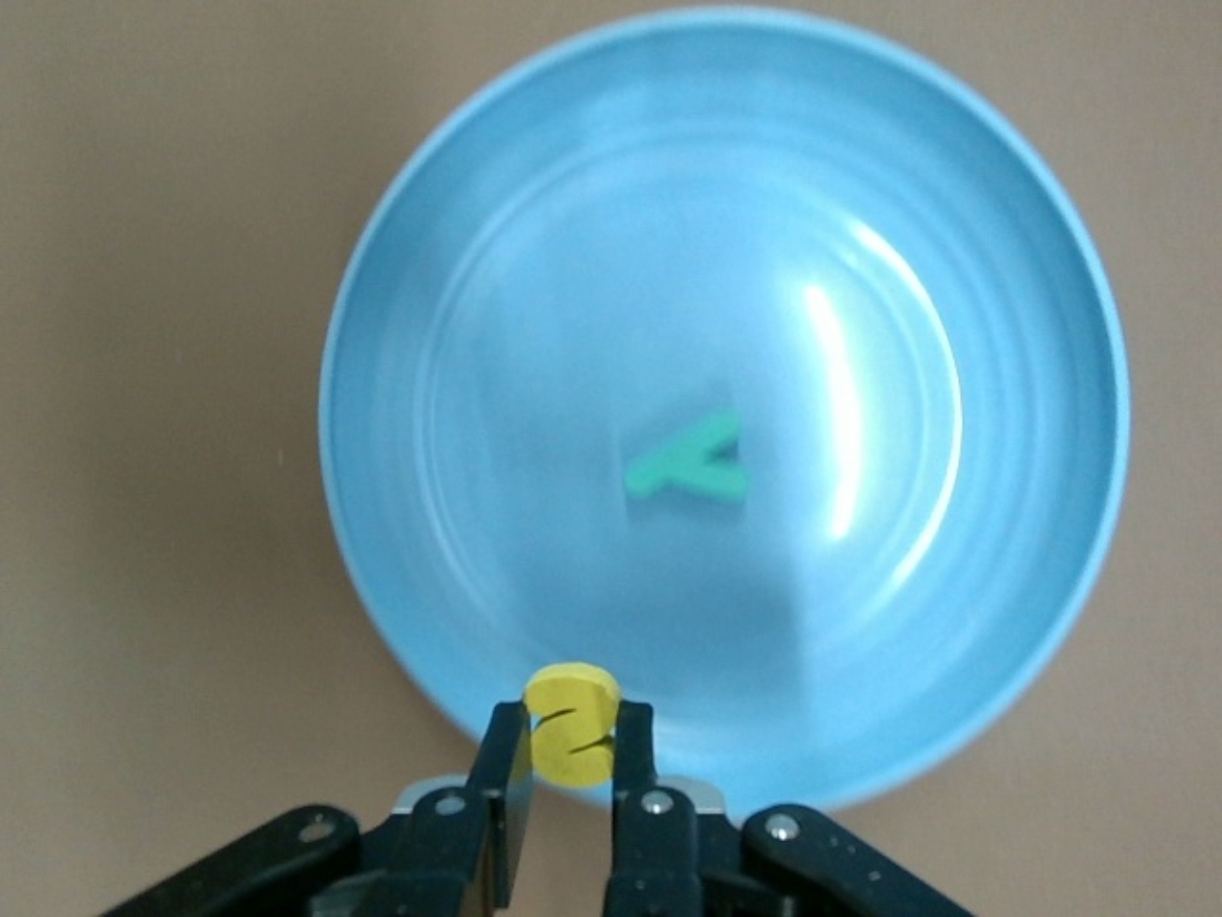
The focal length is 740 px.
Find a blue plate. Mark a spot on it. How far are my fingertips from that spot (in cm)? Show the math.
Where the fingertips would meet: at (570, 746), depth ≈ 16.4 cm
Blue plate: at (953, 249), depth ≈ 18.2 cm
Forward = object depth - fingertip depth = 18.2 - 16.4 = 1.8 cm
Right of the fingertips ≈ 9.4 cm
Down from the fingertips ≈ -11.6 cm
Total distance = sqrt(forward^2 + right^2 + down^2) = sqrt(1.8^2 + 9.4^2 + (-11.6)^2) = 15.0 cm
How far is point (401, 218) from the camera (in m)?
0.19
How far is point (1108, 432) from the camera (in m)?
0.17
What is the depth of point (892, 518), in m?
0.19
